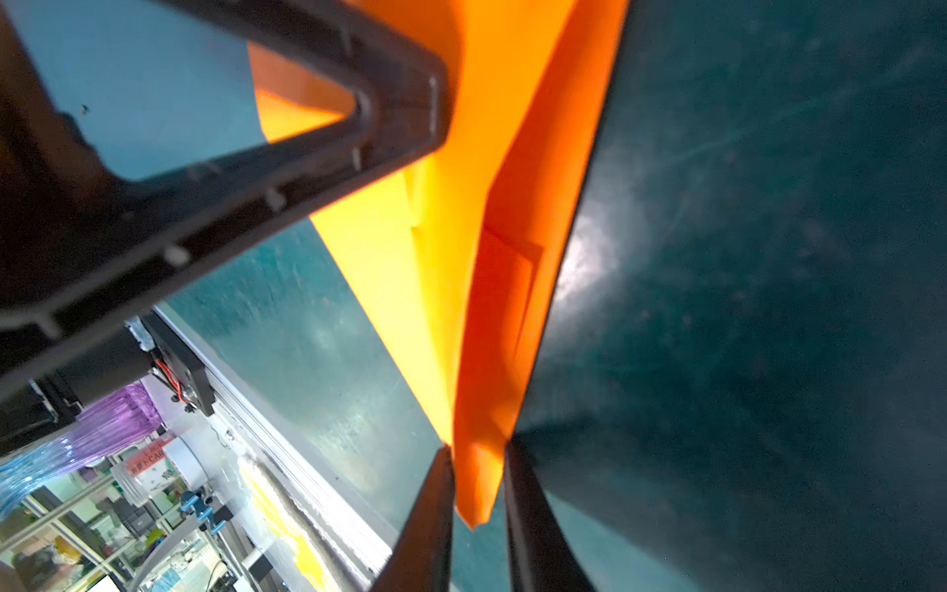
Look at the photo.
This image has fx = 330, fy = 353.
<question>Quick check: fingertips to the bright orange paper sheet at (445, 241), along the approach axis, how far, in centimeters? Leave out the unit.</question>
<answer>0.7</answer>
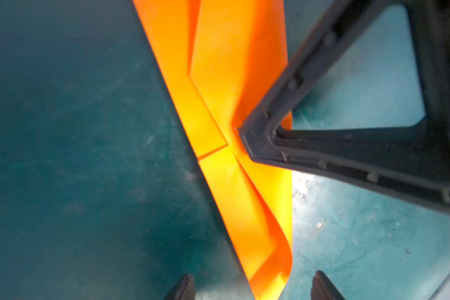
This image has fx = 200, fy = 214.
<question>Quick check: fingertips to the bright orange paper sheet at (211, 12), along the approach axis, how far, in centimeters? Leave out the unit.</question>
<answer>3.9</answer>
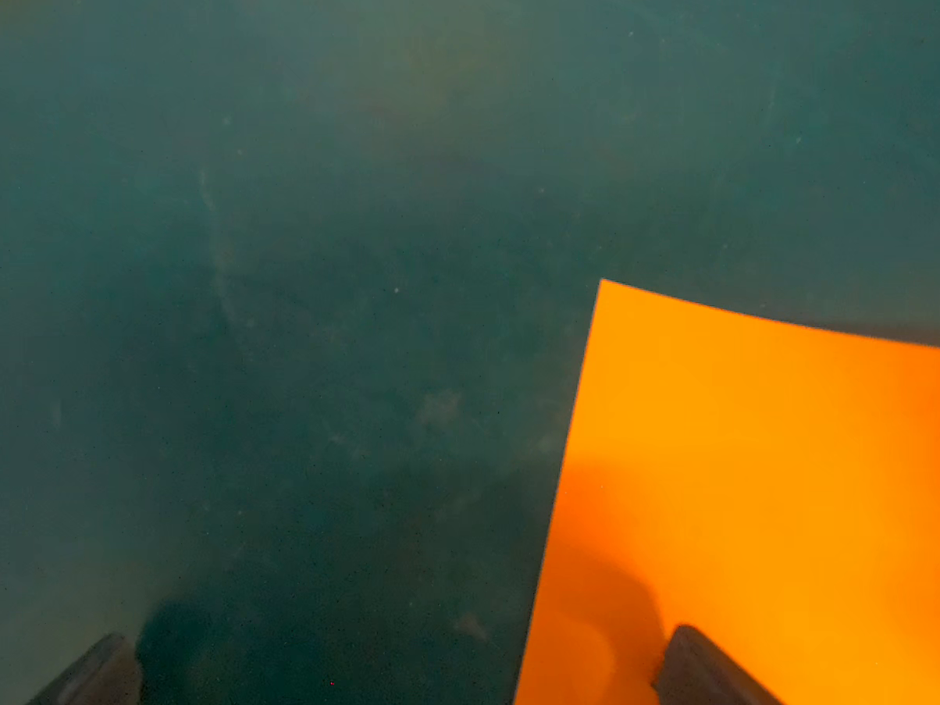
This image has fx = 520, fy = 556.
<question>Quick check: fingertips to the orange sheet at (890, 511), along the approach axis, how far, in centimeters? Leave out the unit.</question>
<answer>1.2</answer>
